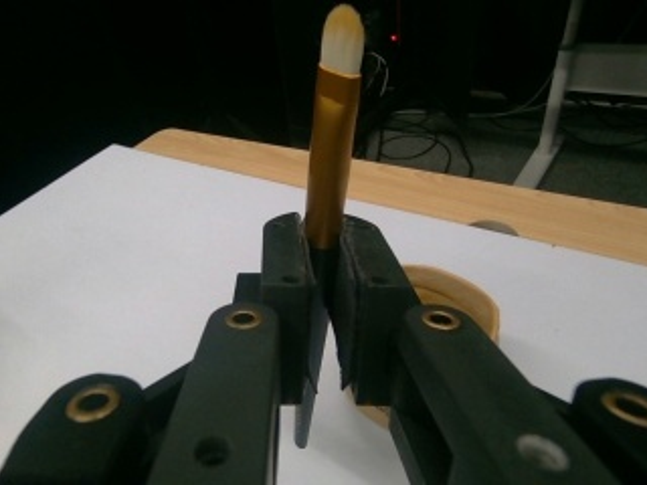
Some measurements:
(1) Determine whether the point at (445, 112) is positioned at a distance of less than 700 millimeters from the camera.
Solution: No
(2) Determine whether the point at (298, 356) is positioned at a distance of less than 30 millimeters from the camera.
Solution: No
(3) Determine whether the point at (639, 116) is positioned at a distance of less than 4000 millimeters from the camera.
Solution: Yes
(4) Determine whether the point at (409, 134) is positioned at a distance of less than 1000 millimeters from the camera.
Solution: No
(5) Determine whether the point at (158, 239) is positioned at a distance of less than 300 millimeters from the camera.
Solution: No
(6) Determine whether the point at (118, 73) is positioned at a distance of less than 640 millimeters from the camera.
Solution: No
